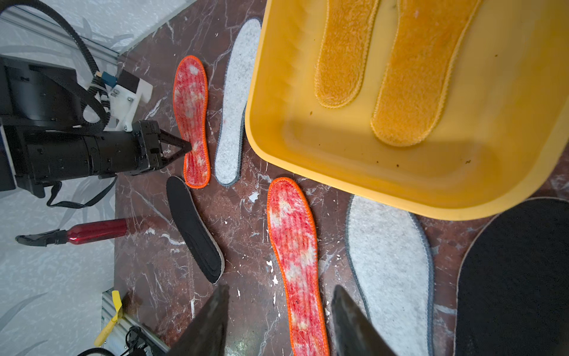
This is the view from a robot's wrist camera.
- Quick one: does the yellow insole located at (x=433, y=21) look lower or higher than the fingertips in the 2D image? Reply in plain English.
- The yellow insole located at (x=433, y=21) is higher in the 2D image.
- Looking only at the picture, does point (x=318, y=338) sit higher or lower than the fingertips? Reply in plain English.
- In the picture, point (x=318, y=338) appears lower than the fingertips.
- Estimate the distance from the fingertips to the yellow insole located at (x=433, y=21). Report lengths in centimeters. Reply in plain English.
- Straight-line range from the fingertips to the yellow insole located at (x=433, y=21): 26.3cm.
